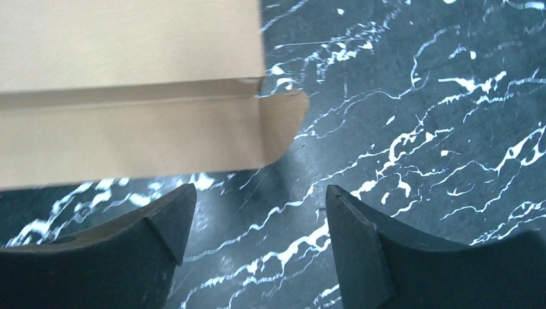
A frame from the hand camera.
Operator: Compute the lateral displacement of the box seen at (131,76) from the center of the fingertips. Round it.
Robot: 8 cm to the left
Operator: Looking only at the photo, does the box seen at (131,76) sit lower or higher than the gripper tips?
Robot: higher
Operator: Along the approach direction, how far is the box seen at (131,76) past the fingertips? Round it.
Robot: 6 cm
